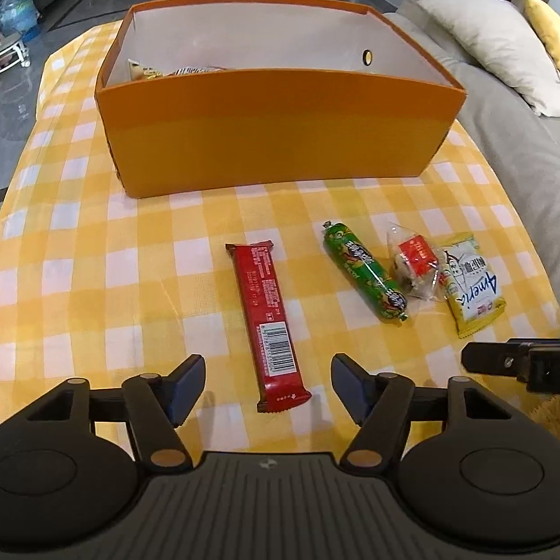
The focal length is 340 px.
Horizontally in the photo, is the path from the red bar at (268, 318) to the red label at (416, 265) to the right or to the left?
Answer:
right
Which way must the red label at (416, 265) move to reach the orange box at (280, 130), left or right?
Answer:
left
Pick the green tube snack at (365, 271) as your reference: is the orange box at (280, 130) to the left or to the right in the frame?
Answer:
left
